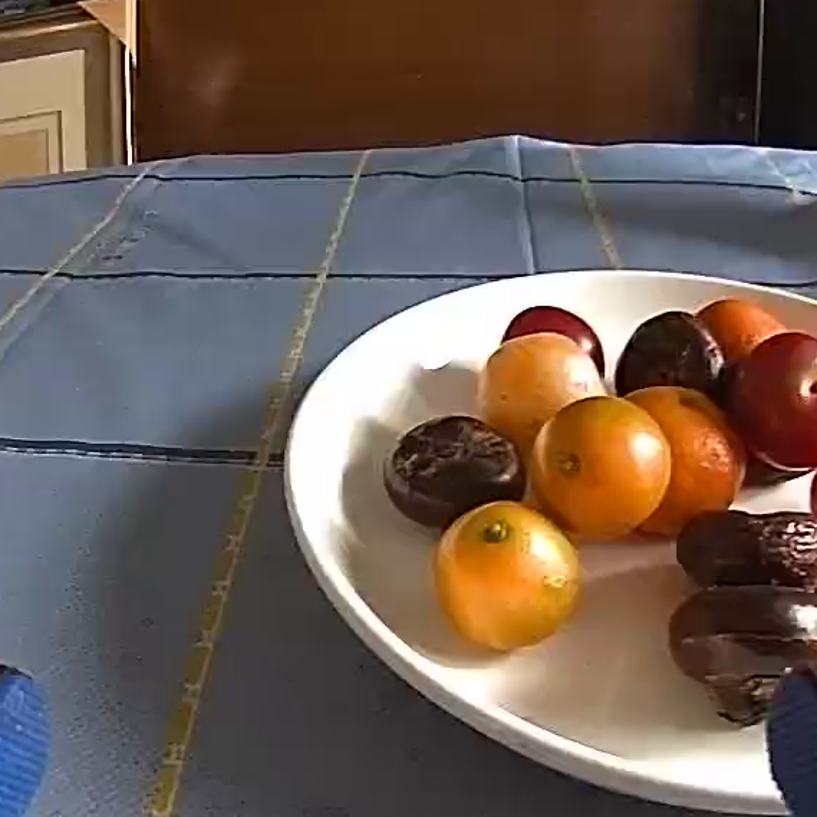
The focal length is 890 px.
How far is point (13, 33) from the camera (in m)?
1.062
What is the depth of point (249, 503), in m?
0.295
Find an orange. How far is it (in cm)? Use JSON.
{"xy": [598, 460], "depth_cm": 21.6}
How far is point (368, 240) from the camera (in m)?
0.499
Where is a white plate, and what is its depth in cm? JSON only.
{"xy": [598, 699], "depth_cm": 20.8}
